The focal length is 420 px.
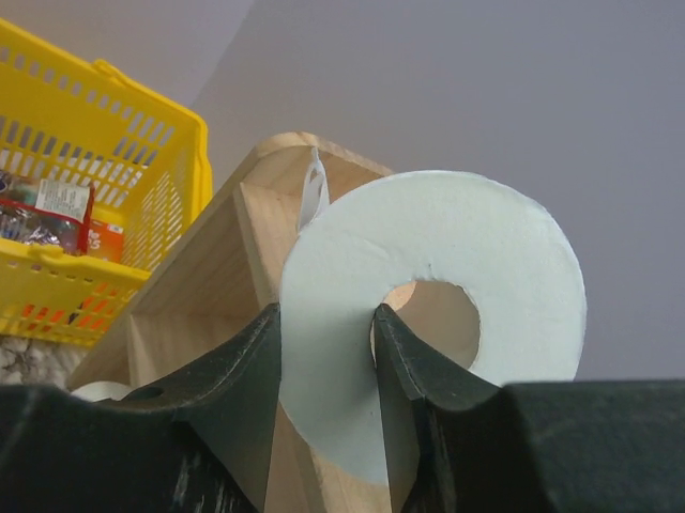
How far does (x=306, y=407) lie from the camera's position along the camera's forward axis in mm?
144

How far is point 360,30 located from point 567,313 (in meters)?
0.549

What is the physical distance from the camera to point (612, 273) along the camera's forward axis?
40.8 cm

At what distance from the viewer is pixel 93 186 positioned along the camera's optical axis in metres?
0.654

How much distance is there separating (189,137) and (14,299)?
0.316 m

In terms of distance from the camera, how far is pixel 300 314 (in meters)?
0.142

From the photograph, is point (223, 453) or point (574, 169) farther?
point (574, 169)

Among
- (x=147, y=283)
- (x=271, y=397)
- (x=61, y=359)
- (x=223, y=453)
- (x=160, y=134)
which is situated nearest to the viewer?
(x=223, y=453)

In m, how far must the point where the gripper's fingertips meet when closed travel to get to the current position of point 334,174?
0.208

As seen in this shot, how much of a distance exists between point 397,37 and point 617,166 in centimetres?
30.7

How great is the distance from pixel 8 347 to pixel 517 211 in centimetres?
62.6

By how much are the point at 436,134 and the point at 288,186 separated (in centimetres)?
25.8

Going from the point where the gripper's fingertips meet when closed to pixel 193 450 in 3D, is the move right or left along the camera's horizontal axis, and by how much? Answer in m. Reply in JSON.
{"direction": "left", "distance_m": 0.017}

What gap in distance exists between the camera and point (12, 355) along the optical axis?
0.518m

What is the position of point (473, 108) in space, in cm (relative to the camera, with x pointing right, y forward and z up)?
(14.8, 48.4, 17.4)

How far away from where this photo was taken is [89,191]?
24.51 inches

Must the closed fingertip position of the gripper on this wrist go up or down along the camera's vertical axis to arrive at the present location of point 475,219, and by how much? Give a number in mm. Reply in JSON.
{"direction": "up", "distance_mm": 32}

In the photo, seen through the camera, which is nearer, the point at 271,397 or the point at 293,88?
the point at 271,397

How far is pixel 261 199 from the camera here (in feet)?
1.032

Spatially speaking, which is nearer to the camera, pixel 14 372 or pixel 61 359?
pixel 14 372

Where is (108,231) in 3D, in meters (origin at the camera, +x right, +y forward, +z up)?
(-0.382, 0.673, 0.044)

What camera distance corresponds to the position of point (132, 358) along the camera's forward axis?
40.8 cm

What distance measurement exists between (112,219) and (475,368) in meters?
0.719

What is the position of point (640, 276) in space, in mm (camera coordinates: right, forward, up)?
(280, 395, -17)

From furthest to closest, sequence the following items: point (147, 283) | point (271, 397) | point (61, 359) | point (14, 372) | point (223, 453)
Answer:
1. point (61, 359)
2. point (14, 372)
3. point (147, 283)
4. point (271, 397)
5. point (223, 453)

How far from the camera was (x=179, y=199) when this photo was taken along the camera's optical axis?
57.8 centimetres

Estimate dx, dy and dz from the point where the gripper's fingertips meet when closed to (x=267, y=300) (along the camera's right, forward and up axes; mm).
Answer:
(-44, 122, -7)
